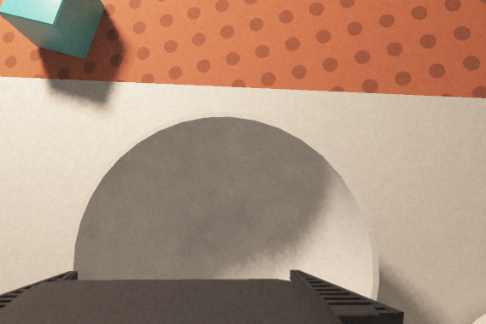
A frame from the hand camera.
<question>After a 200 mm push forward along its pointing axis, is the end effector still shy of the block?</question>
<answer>No</answer>
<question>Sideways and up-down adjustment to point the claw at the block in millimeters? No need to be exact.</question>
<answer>98 mm to the left, 143 mm up</answer>
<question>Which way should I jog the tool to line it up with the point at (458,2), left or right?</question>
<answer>Right</answer>
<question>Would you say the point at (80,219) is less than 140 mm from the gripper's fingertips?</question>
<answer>Yes</answer>
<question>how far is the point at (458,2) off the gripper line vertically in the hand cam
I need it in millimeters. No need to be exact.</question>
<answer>157 mm up</answer>
